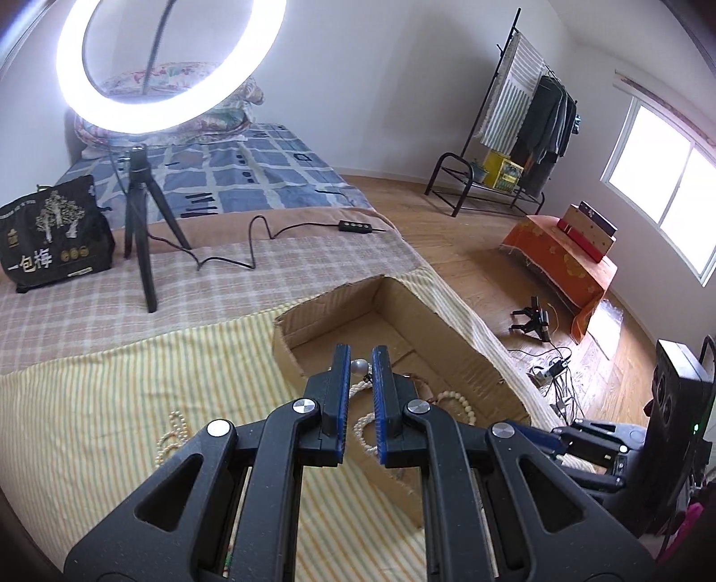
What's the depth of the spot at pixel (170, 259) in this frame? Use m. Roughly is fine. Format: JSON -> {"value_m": 0.34}
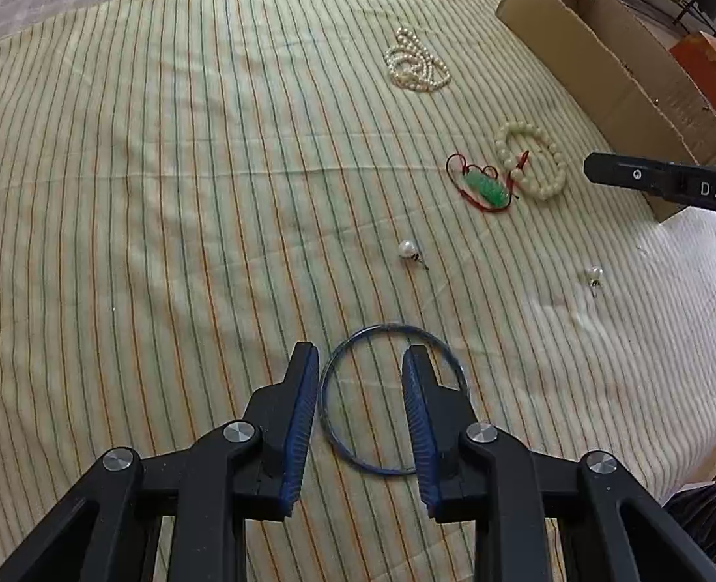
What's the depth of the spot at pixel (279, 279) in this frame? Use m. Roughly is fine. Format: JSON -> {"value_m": 0.18}
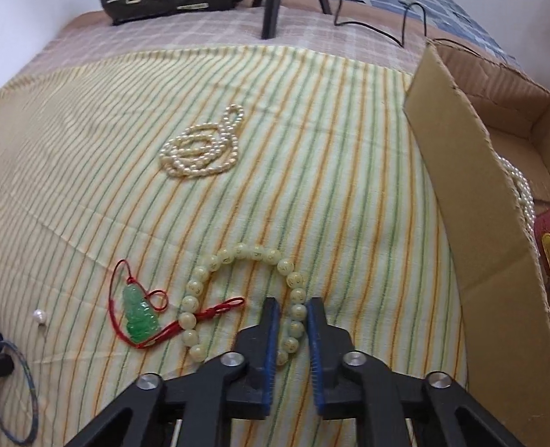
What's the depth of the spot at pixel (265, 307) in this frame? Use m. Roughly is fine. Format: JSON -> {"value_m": 0.11}
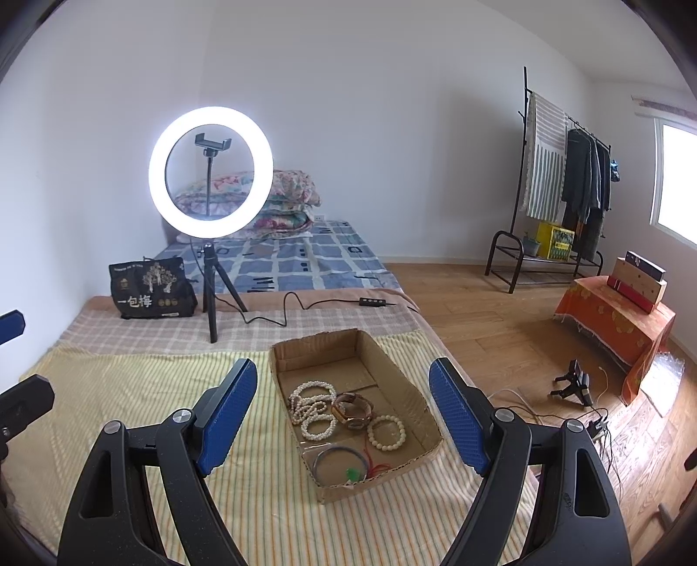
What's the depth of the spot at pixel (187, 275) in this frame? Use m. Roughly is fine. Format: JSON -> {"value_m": 0.81}
